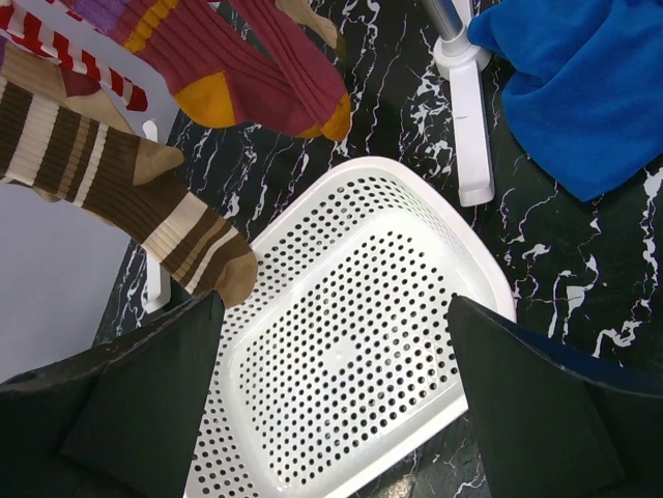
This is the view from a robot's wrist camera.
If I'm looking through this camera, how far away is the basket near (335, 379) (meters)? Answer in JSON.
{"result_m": 0.423}
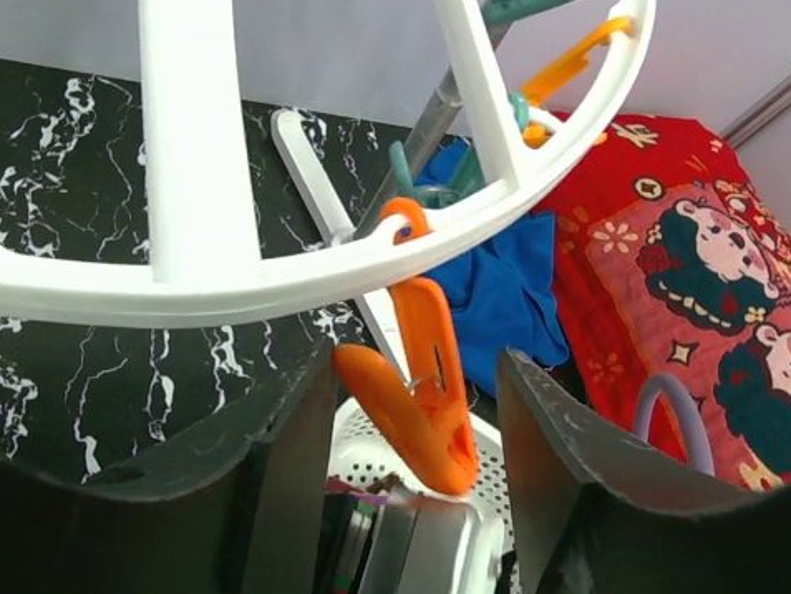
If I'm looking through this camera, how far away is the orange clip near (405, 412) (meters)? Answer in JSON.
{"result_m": 0.144}
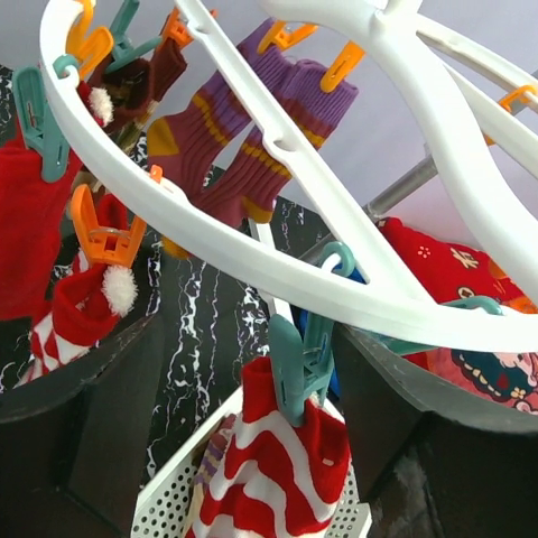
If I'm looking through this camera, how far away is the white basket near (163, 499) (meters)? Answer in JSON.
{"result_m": 0.504}
